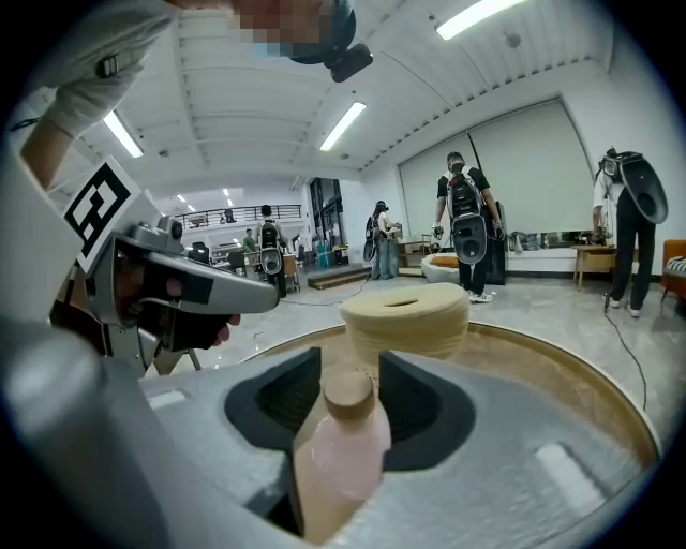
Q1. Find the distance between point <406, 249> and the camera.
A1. 3.58 m.

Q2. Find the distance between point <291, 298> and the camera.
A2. 2.84 m.

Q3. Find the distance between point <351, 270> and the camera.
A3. 3.99 m.

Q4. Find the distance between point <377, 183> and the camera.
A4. 4.08 m.

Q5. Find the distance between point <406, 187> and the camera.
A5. 3.59 m.

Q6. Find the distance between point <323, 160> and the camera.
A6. 3.61 m.

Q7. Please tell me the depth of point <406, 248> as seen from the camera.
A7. 3.57 m.

